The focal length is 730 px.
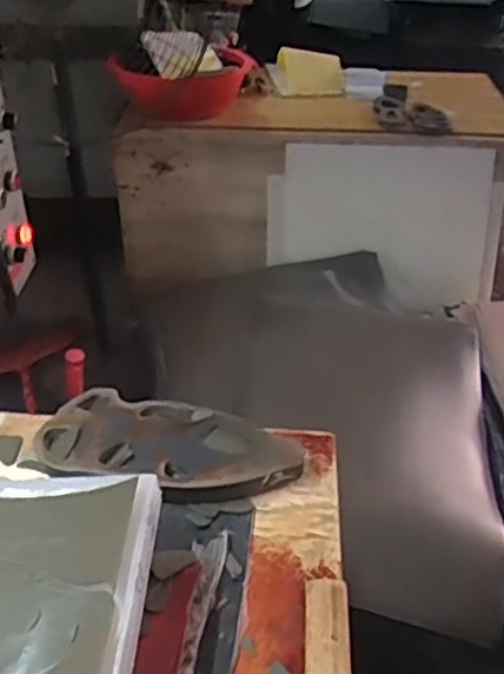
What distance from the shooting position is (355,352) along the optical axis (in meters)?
1.991

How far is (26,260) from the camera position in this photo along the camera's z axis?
1.123 meters

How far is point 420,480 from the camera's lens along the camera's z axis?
1.680 meters

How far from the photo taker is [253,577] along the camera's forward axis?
604 mm

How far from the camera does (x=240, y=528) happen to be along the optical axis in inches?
25.52

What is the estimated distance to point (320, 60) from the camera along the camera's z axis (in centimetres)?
263.7

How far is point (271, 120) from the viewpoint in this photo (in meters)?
2.571

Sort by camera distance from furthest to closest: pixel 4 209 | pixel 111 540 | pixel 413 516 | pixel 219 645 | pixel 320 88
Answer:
pixel 320 88
pixel 413 516
pixel 4 209
pixel 219 645
pixel 111 540

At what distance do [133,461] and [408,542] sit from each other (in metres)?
1.028

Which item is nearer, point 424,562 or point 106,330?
point 424,562

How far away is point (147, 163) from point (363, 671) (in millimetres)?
1563

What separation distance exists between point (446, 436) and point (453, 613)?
0.465 metres

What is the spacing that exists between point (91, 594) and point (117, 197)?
2014 mm

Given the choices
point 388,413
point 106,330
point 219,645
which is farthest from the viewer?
point 106,330

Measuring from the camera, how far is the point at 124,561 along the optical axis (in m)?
0.488

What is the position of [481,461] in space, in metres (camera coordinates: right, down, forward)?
(0.550, 0.299, 1.730)

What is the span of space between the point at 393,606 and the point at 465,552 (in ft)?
0.712

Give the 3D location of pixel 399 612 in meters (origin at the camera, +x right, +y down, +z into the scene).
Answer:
(0.295, 0.550, 1.444)

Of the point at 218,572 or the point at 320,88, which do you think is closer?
the point at 218,572

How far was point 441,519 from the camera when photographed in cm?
160.9

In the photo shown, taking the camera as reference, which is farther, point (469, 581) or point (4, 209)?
point (469, 581)

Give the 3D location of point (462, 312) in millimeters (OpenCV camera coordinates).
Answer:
(641, -74, 2201)

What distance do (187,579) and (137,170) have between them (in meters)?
1.890
